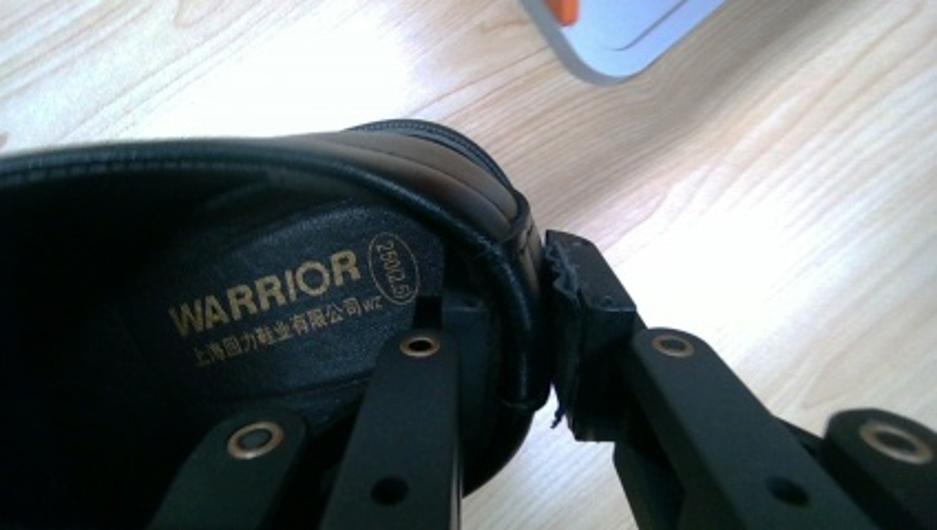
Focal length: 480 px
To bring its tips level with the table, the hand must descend 2.9 inches.
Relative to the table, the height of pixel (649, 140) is 0.0 inches.
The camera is 7.1 inches above the table.
